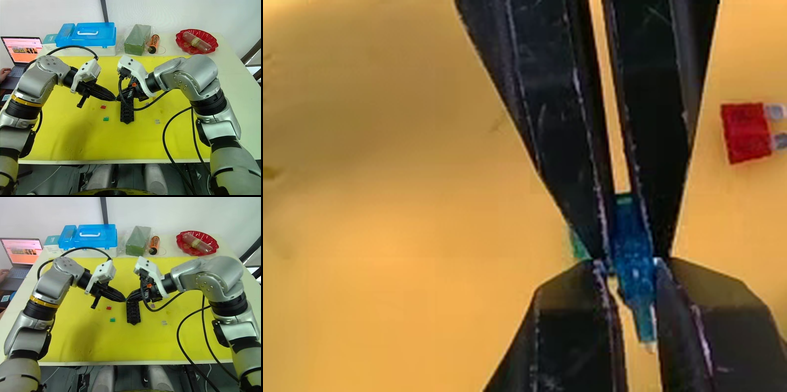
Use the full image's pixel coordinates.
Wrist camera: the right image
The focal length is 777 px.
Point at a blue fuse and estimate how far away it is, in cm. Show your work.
Location: (632, 252)
Opposite edges: (632, 194), (632, 311)
Size in the image = 311 - 194 = 117 px
Real size ~ 1.5 cm
Depth = focal length * real size / size in the image = 777 * 1.5 / 117 = 10.0 cm
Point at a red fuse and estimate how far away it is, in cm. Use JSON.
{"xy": [754, 133], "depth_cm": 21.7}
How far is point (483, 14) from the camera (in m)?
0.099
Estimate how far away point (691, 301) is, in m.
0.082
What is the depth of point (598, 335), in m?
0.077
